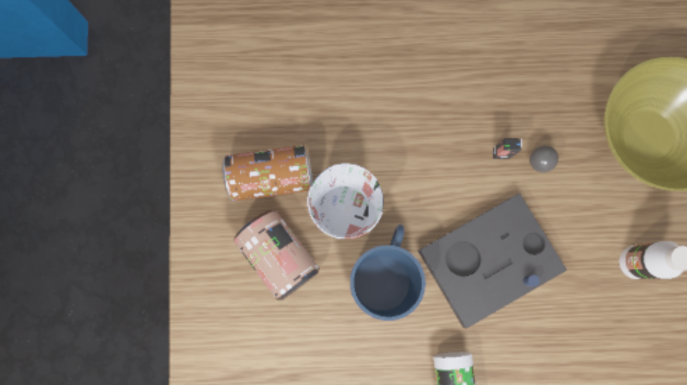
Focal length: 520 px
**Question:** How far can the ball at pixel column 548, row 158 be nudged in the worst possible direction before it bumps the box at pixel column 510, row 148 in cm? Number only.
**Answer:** 2.4

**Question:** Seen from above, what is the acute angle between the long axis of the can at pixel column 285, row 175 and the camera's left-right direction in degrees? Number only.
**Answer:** 8

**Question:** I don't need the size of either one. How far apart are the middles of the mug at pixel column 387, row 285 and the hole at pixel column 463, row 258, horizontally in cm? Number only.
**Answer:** 12.0

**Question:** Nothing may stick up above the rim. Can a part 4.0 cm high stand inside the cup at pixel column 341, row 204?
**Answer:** yes

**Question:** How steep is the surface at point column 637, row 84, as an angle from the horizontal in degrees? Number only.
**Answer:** 47

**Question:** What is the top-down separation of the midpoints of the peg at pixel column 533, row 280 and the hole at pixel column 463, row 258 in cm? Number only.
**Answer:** 9.6

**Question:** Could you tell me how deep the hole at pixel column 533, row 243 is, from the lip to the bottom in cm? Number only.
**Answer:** 1.4

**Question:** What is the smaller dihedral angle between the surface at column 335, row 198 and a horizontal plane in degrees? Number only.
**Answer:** 1

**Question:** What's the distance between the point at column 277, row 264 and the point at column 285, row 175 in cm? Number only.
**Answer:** 12.4

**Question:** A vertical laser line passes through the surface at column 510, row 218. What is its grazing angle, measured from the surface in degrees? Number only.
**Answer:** 90

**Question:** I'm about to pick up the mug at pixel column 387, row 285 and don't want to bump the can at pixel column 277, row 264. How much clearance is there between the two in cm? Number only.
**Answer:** 4.4

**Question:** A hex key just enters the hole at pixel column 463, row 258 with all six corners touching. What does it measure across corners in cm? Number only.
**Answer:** 5.1

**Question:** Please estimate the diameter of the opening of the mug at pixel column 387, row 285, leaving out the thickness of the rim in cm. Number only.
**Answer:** 8.9

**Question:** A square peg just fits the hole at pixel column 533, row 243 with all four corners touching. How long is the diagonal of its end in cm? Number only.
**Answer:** 3.3

